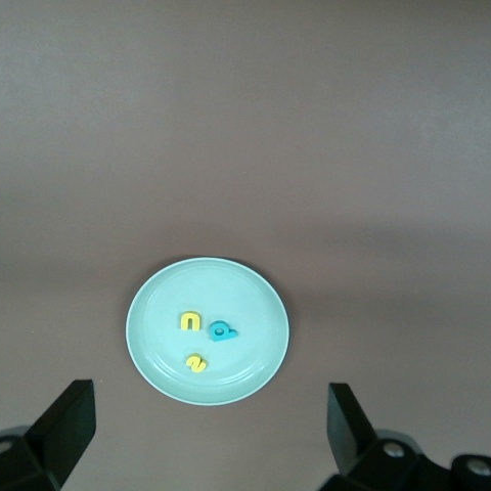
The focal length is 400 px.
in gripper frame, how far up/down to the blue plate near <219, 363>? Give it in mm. down by 131 mm
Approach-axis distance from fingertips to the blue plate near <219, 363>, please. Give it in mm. 337 mm
